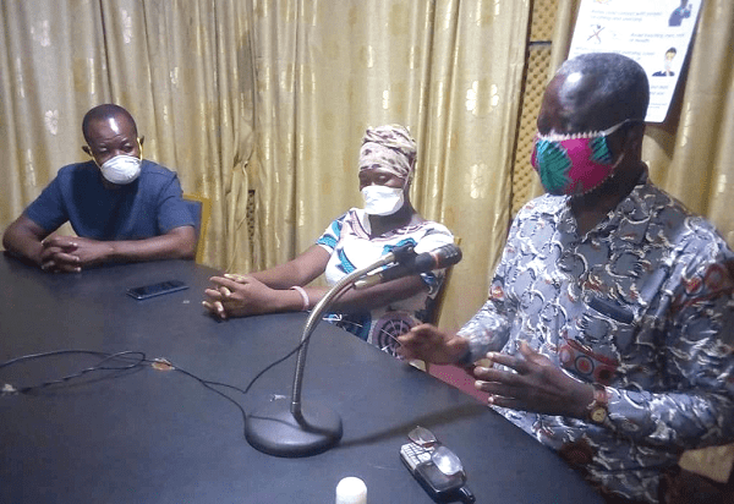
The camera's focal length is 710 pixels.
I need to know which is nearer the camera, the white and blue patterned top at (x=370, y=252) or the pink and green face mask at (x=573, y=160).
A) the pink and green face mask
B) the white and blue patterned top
A) the pink and green face mask
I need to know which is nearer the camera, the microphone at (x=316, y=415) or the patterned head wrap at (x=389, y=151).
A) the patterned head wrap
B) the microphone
B) the microphone
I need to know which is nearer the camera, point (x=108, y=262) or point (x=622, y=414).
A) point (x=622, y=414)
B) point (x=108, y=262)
A) point (x=622, y=414)
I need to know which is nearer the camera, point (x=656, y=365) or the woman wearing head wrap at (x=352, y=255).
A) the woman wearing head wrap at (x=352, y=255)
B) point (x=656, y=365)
B) point (x=656, y=365)
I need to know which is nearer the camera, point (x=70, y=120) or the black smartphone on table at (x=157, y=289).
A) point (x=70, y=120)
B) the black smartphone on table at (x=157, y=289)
B) the black smartphone on table at (x=157, y=289)
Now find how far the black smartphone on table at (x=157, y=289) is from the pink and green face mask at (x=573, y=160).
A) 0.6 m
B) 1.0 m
B) 1.0 m
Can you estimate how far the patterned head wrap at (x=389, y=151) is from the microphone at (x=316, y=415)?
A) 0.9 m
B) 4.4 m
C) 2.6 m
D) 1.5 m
A) 0.9 m
